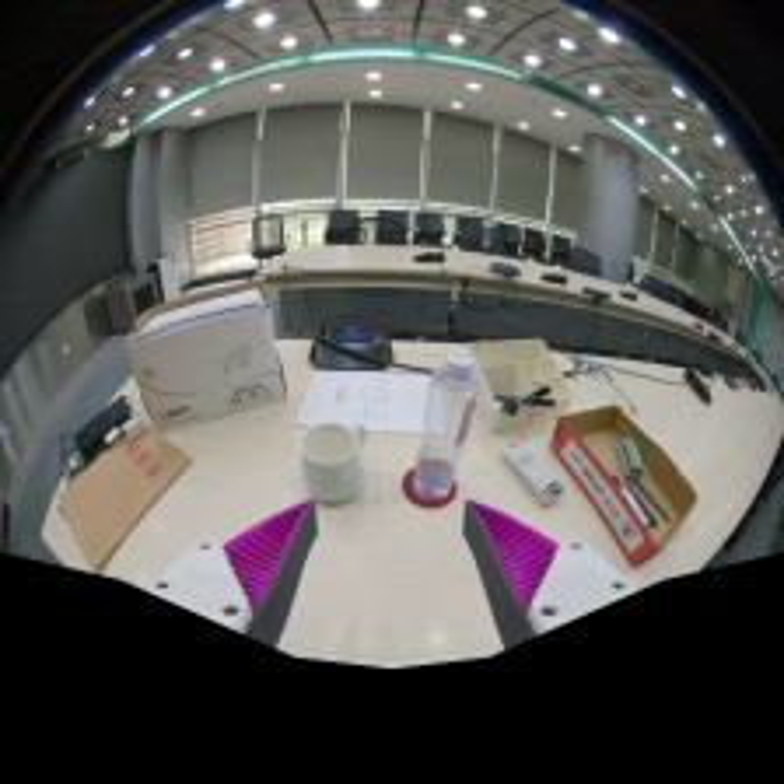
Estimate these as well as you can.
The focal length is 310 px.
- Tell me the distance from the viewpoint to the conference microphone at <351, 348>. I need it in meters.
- 0.765 m.
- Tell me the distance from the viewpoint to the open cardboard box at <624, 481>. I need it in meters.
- 0.474 m.
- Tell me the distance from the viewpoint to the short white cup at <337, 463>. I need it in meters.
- 0.389 m.
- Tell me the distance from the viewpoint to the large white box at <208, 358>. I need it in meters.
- 0.501 m.
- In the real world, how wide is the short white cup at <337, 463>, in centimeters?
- 7.6 cm.
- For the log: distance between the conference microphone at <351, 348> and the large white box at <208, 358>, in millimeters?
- 363 mm.
